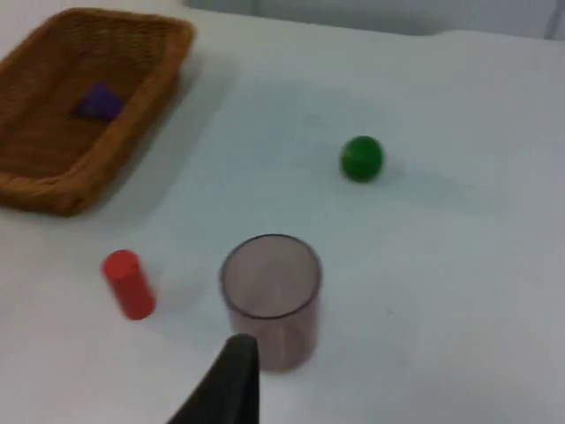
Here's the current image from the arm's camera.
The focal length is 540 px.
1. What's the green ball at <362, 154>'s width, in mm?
40 millimeters.
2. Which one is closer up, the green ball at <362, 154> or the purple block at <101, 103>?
The green ball.
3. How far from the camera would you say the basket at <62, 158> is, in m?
0.590 meters.
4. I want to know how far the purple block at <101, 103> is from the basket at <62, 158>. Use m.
0.079 meters.
